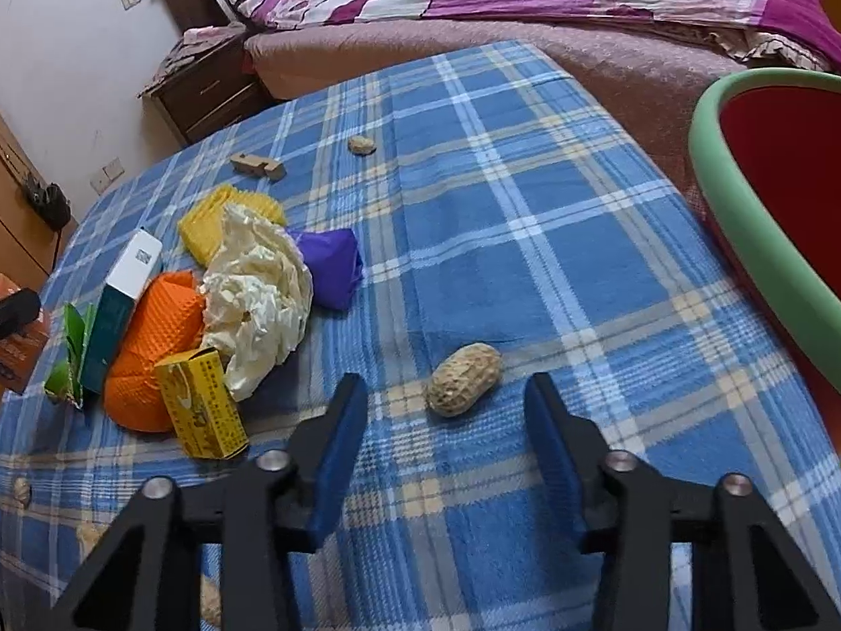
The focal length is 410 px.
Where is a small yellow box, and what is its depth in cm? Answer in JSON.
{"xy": [196, 398], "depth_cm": 12.7}
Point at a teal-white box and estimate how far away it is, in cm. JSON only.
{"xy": [137, 264], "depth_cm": 16.0}
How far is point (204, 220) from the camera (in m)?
0.237
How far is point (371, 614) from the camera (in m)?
0.096
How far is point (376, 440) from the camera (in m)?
0.137
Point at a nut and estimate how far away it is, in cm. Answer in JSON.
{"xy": [468, 374], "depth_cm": 13.2}
